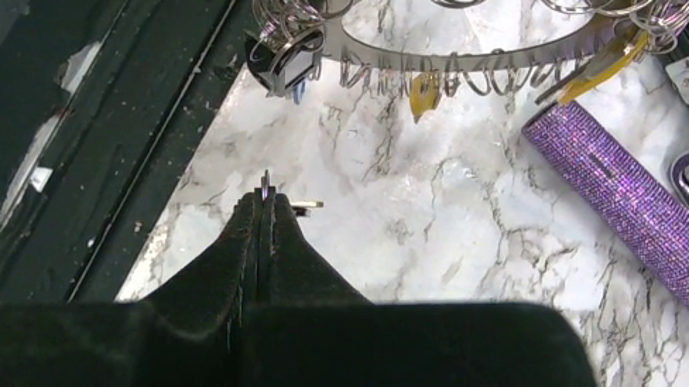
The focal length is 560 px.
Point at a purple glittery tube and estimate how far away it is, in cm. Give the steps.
Position in the image: (650, 221)
Endpoints: (627, 243), (674, 197)
Span in pixels = sqrt((674 - 627)^2 + (243 - 197)^2) = 66 px
Real span: about 3.8 cm
Depth = focal length * real span / span in pixels = 560 * 3.8 / 66 = 32.2 cm
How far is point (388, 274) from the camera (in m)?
0.353
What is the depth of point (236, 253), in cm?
10.1
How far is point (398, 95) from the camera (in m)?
0.371
